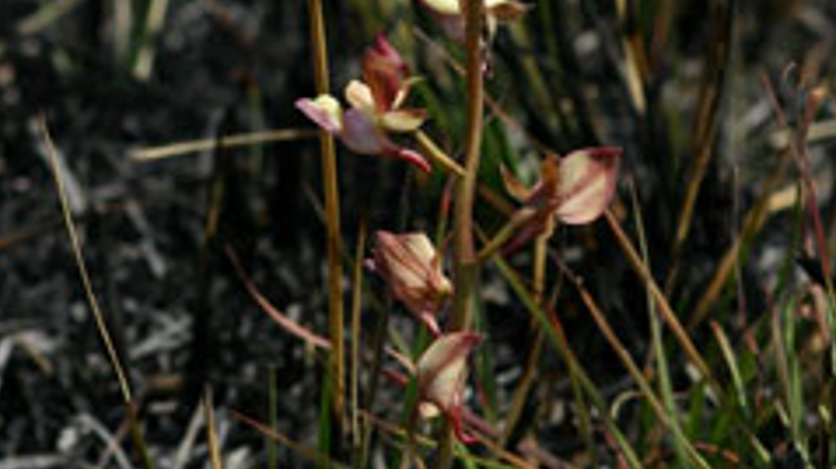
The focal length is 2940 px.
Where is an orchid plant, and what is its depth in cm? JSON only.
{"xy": [456, 274], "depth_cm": 60.4}
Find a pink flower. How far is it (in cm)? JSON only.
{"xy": [372, 110], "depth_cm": 59.3}
